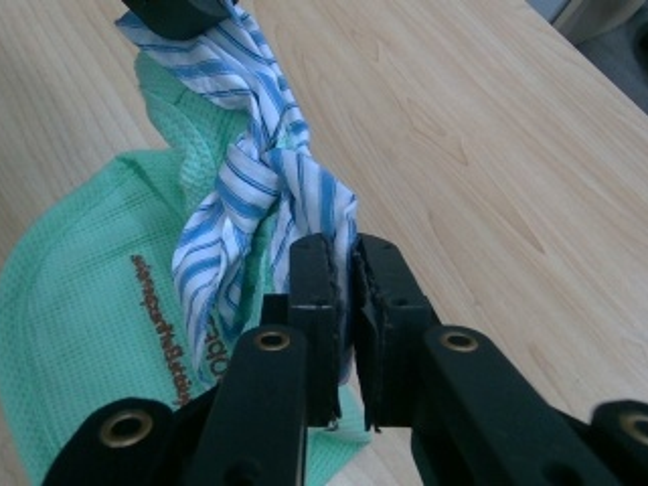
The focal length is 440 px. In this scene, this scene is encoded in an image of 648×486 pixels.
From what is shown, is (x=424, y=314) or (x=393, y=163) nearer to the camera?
(x=424, y=314)

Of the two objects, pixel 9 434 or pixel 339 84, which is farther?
pixel 339 84

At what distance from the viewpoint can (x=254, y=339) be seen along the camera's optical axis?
6.7 centimetres

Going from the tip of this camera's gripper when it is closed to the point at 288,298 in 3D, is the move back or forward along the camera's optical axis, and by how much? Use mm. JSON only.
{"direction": "back", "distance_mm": 31}

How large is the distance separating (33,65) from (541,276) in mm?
317

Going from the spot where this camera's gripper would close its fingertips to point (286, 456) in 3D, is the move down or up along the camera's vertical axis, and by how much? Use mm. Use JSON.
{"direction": "down", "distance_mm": 17}

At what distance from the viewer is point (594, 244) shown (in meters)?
0.284

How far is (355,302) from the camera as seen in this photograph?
9.1 centimetres

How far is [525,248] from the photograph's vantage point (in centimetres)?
26.9

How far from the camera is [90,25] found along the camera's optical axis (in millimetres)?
266

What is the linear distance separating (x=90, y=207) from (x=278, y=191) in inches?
5.77

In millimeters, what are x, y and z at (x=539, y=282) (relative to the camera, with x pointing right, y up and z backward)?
(124, -23, -260)

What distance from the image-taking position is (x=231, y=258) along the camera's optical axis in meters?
0.106

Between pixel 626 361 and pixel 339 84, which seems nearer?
pixel 626 361

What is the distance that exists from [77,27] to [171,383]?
22.6 cm

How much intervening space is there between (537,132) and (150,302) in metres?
0.283

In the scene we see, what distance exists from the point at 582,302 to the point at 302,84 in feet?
0.706

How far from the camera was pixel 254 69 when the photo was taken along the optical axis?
11.2cm

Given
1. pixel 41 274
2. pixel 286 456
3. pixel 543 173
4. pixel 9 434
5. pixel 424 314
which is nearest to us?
pixel 286 456

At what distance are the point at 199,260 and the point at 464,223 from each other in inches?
7.77

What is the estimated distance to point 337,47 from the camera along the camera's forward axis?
0.310 metres

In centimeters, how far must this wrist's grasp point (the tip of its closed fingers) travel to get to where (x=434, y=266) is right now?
14.6

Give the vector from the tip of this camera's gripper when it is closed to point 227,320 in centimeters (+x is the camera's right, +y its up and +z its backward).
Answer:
(-2.9, -1.5, -0.5)

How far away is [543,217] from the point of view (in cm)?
28.4

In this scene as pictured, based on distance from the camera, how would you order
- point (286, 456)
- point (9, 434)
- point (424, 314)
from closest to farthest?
point (286, 456) < point (424, 314) < point (9, 434)

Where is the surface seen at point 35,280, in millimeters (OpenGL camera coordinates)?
(-128, -17, -189)

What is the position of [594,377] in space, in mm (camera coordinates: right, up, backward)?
(144, -72, -240)
